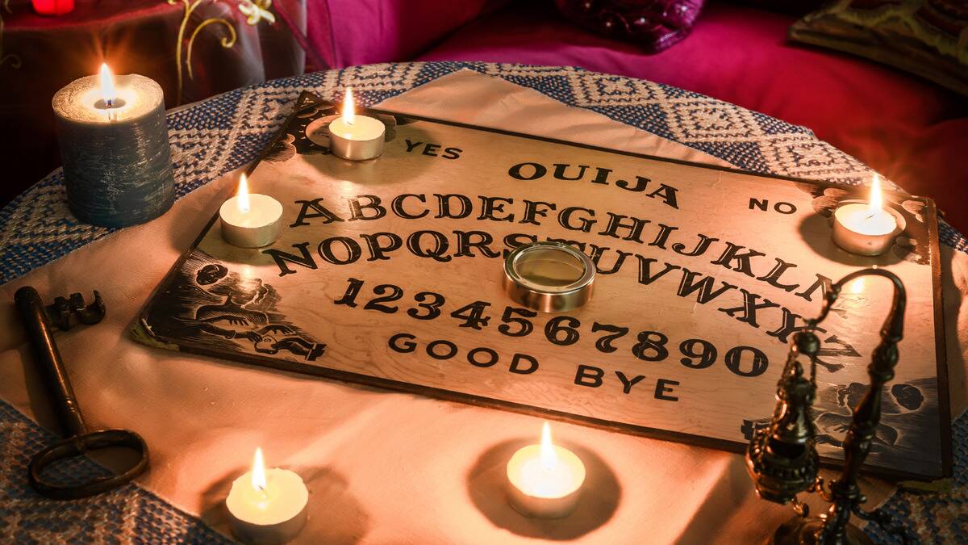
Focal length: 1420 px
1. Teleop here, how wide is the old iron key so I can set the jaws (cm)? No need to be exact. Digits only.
5
